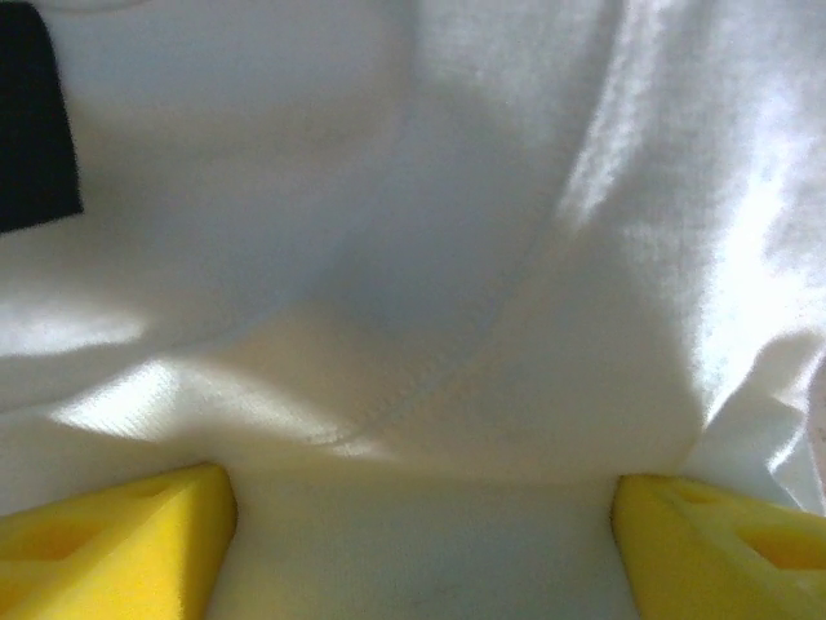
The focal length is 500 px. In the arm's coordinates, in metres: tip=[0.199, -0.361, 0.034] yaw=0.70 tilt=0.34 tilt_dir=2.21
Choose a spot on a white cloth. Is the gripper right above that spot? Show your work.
White cloth: at (436, 265)
Where the gripper would land: (419, 494)
Gap right in the image: about 0.002 m
Gap up in the image: about 0.043 m
Image right, in the arm's axes = (cos(yaw), sin(yaw)) = (cos(0.70), sin(0.70)) = (0.765, 0.644)
Image up, in the arm's axes = (-sin(yaw), cos(yaw)) = (-0.644, 0.765)
Move = gap right * image right + gap up * image up = 0.002 * (0.765, 0.644) + 0.043 * (-0.644, 0.765) = (-0.026, 0.034) m
New position = tip + move = (0.199, -0.361) + (-0.026, 0.034) = (0.173, -0.327) m
Length of the move = sqrt((-0.026)^2 + 0.034^2) = 0.043 m
Lined up (within 0.02 m)? 0.043 >= 0.02, so no
